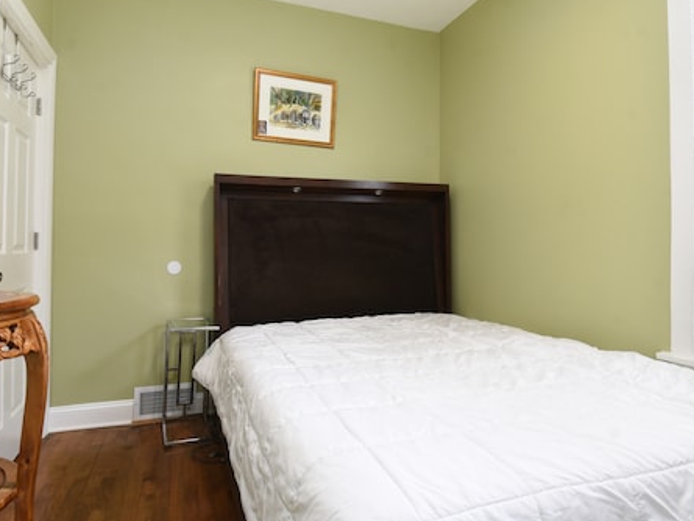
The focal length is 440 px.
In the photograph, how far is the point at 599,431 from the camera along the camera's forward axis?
1070 mm

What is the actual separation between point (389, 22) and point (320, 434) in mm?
3055

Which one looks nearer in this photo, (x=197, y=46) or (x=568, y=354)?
(x=568, y=354)

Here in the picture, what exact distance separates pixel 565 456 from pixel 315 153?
2.47m

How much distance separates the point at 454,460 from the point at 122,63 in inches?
110

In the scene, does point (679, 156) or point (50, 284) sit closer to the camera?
point (679, 156)

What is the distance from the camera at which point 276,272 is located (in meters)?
2.78

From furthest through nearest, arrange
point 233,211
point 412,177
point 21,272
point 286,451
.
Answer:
point 412,177
point 233,211
point 21,272
point 286,451

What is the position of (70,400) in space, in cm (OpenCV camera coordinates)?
(-158, 79, 259)

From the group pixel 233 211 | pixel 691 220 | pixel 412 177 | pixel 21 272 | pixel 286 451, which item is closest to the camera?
pixel 286 451

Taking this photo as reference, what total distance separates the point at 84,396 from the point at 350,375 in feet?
6.22

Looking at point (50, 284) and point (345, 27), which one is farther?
point (345, 27)

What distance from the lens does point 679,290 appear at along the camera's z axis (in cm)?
173

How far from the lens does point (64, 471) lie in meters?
2.12

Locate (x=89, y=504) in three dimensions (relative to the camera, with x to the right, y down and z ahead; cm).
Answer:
(-105, 99, 186)

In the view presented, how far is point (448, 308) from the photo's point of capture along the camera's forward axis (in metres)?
3.09

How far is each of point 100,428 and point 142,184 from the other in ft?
4.71

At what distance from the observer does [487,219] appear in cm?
282

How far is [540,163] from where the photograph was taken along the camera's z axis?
2388 mm

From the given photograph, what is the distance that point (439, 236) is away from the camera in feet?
10.3

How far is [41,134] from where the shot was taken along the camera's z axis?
2.40 meters

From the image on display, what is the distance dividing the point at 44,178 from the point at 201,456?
5.62 feet

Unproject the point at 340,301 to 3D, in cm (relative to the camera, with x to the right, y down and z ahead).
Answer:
(-4, 26, 289)
